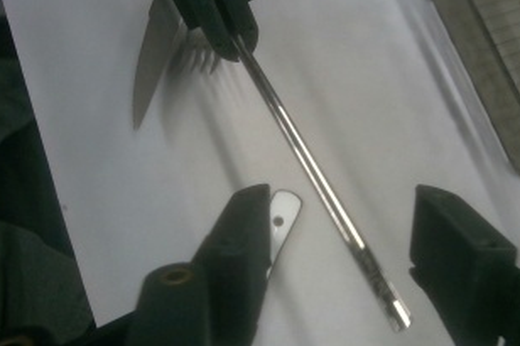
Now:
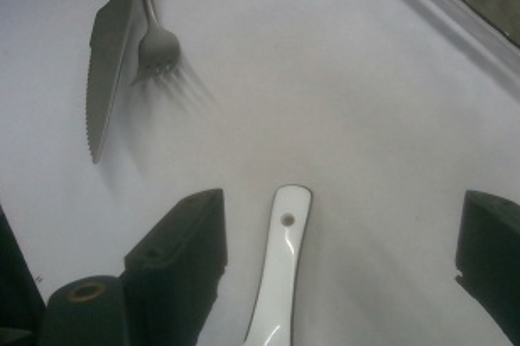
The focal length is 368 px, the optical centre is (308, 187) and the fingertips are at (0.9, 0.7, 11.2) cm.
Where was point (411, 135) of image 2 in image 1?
[391, 178]
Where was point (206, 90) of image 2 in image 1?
[239, 85]
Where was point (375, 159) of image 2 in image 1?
[358, 188]
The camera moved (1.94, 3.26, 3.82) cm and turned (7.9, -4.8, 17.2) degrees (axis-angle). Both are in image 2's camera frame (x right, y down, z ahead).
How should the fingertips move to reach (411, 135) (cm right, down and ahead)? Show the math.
Match in image 1: (391, 178)
Lens distortion: small
Without the rotation = (391, 178) rotated by (-7.9, 4.8, -17.2) degrees = (425, 199)
Parallax in y = 199 − 135 = 64 px
Pixels from centre = 199 − 187 = 12 px
Depth = (focal length × move down − pixels from centre × move ahead) ÷ parallax = (368 × 3.26 − 12 × 3.82) ÷ 64 = (1199.68 − 45.84) ÷ 64 = 1153.84 ÷ 64 = 18.0 cm
Right of the camera = (x − centre x) × depth ÷ focal length = (411 − 308) × 18.0 ÷ 368 = 5.0 cm
Down from the camera = (y − centre y) × depth ÷ focal length = (135 − 187) × 18.0 ÷ 368 = -2.5 cm
From the fingertips = (right, down, depth) − fingertips = (5.0, -2.5, 18.0) − (0.9, 0.7, 11.2) = (4.1, -3.2, 6.8) cm
Would closing now pinch that exact spot? no
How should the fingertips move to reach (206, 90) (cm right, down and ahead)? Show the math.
Match in image 1: (239, 85)
Lens distortion: small
Without the rotation = (239, 85) rotated by (-7.9, 4.8, -17.2) degrees = (253, 158)
Parallax in y = 158 − 90 = 68 px
Pixels from centre = 158 − 187 = -29 px
Depth = (focal length × move down − pixels from centre × move ahead) ÷ parallax = (368 × 3.26 − (-29) × 3.82) ÷ 68 = (1199.68 − (-110.78)) ÷ 68 = 1310.46 ÷ 68 = 19.3 cm
Right of the camera = (x − centre x) × depth ÷ focal length = (206 − 308) × 19.3 ÷ 368 = -5.3 cm
Down from the camera = (y − centre y) × depth ÷ focal length = (90 − 187) × 19.3 ÷ 368 = -5.1 cm
From the fingertips = (right, down, depth) − fingertips = (-5.3, -5.1, 19.3) − (0.9, 0.7, 11.2) = (-6.2, -5.8, 8.1) cm
Would closing now pinch that exact spot? no
